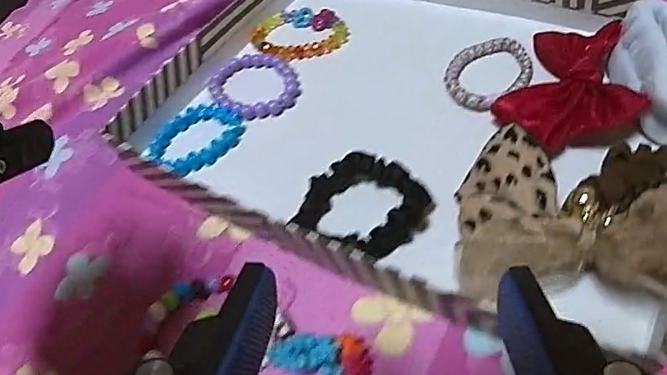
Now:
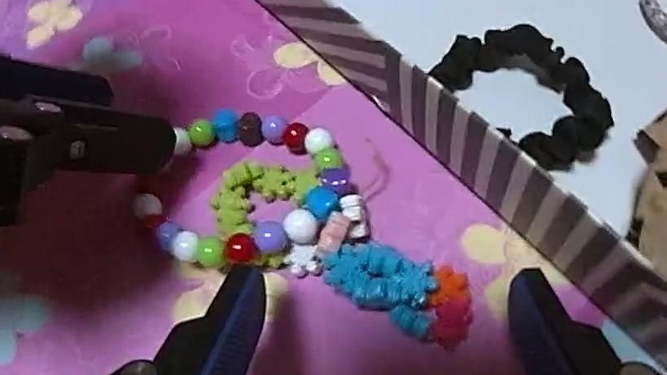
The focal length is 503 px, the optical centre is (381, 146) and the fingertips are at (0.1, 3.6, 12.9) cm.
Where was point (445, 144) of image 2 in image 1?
[320, 259]
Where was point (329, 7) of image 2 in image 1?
[217, 196]
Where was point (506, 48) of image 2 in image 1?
[346, 173]
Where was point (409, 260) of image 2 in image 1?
[320, 337]
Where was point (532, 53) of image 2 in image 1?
[364, 170]
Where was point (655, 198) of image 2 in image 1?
[464, 242]
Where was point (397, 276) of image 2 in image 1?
[314, 349]
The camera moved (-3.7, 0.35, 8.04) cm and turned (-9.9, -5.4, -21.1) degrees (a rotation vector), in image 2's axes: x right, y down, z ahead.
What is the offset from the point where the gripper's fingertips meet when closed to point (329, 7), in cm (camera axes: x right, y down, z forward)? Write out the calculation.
In image 1: (217, 196)
Lens distortion: too large to triangulate
Depth by eye ≈ 16.0 cm
Right of the camera = (x - centre x) * depth / focal length = (329 - 381) * 16.0 / 503 = -1.7 cm
Down from the camera = (y - centre y) * depth / focal length = (7 - 146) * 16.0 / 503 = -4.4 cm
Offset = (right, down, depth) - fingertips = (-1.7, -4.4, 16.0) - (0.1, 3.6, 12.9) = (-1.8, -8.0, 3.1) cm
If I closed now, would that point be between the fingertips? no
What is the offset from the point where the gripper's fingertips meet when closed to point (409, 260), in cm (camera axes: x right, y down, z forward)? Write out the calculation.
In image 1: (320, 337)
Lens distortion: too large to triangulate
Depth by eye ≈ 13.8 cm
Right of the camera = (x - centre x) * depth / focal length = (409 - 381) * 13.8 / 503 = 0.8 cm
Down from the camera = (y - centre y) * depth / focal length = (260 - 146) * 13.8 / 503 = 3.1 cm
Offset = (right, down, depth) - fingertips = (0.8, 3.1, 13.8) - (0.1, 3.6, 12.9) = (0.7, -0.5, 0.9) cm
If I closed now, would that point be between the fingertips? maybe
